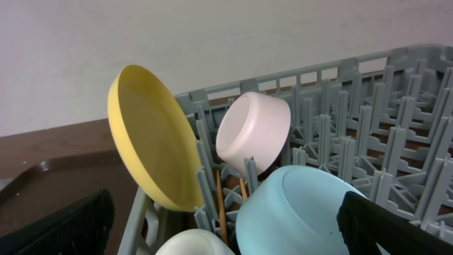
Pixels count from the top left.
**Question:** Measure the sideways offset of the thin wooden chopstick seen at (222, 219) from the jaws. (Unit: mm) No need to be exact.
**Answer:** 3 millimeters left.

**Question:** Determine if the end effector, advanced 400 millimeters along its pointing direction, would still be short of the yellow plate seen at (154, 138).
**Answer:** No.

**Question:** In the wrist cam, what up/down offset separates the end effector's pointing axis from the thin wooden chopstick seen at (222, 219) (mm)? No need to be exact.
**Answer:** 137 millimeters down.

**Question:** Estimate how much forward motion is left before the fingertips draw even with the thin wooden chopstick seen at (222, 219). (Unit: mm) No need to be exact.
**Answer:** 125 millimeters.

